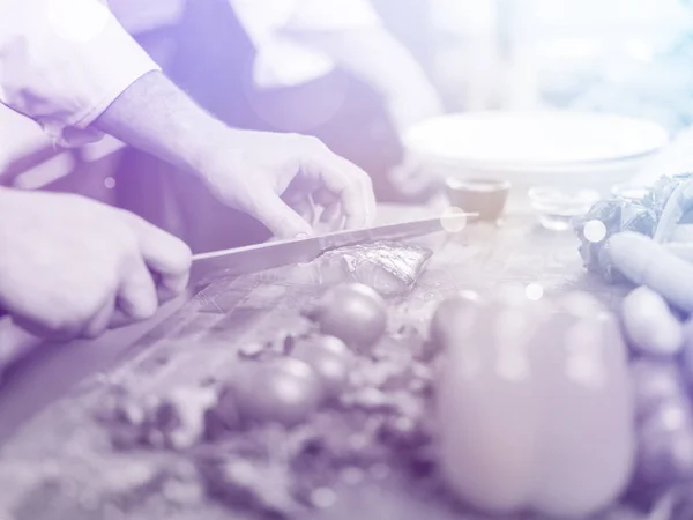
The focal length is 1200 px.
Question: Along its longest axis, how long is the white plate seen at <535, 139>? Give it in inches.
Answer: roughly 9.4 in

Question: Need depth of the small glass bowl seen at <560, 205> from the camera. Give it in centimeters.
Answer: roughly 109.0 cm

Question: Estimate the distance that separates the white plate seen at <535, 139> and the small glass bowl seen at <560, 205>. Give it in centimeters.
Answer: roughly 6.5 cm

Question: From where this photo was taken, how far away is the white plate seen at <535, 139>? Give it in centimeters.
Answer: roughly 110.1 cm

